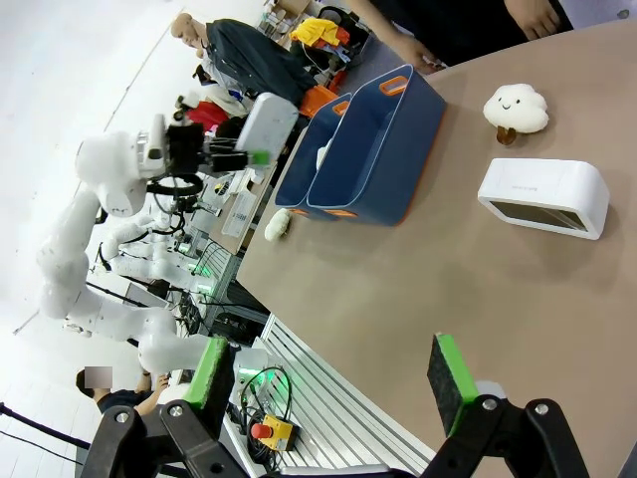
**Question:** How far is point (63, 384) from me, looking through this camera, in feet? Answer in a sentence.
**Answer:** From the viewpoint of this photo, point (63, 384) is 13.5ft away.

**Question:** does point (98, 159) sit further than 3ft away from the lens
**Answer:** No.

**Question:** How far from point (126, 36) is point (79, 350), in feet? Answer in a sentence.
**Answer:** distance from point (79, 350) to point (126, 36) is roughly 15.7ft

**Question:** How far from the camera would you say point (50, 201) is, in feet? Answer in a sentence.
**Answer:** The camera sees point (50, 201) at a depth of 13.8ft.

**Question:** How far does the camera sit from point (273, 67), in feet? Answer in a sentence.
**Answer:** Judging by eye, point (273, 67) is 6.9ft from the camera.

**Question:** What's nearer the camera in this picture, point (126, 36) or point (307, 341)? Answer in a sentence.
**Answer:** Between point (126, 36) and point (307, 341), the one that comes first in depth is point (307, 341).

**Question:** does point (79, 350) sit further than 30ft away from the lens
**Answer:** No.

